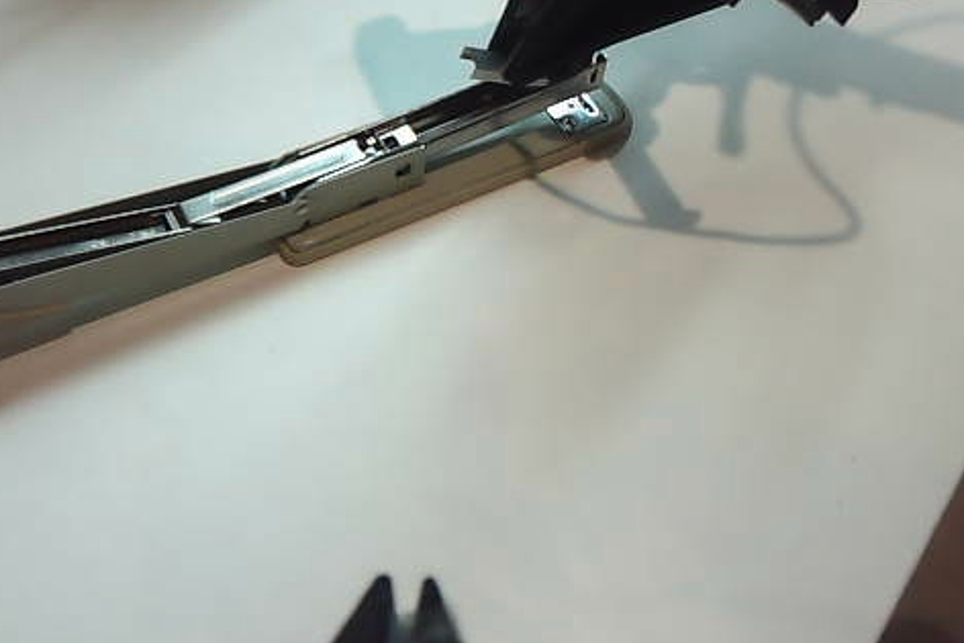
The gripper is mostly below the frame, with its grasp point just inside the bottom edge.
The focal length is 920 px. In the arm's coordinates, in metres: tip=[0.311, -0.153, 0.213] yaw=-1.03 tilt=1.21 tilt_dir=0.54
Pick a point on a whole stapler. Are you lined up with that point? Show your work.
Whole stapler: at (231, 207)
Where the gripper would land if lowered vertically: below the image
Offset right in the image ≈ -0.077 m
Offset up in the image ≈ 0.176 m
Image right, in the arm's axes = (cos(yaw), sin(yaw)) = (cos(-1.03), sin(-1.03)) = (0.515, -0.857)
Image up, in the arm's axes = (-sin(yaw), cos(yaw)) = (0.857, 0.515)
Move = offset right × image right + offset up × image up = -0.077 × (0.515, -0.857) + 0.176 × (0.857, 0.515) = (0.111, 0.157) m
Target = tip + move = (0.311, -0.153) + (0.111, 0.157) = (0.422, 0.004) m
Distance to move = √(0.111² + 0.157²) = 0.192 m
Lined up (within 0.02 m)? 0.192 ≥ 0.02, so no
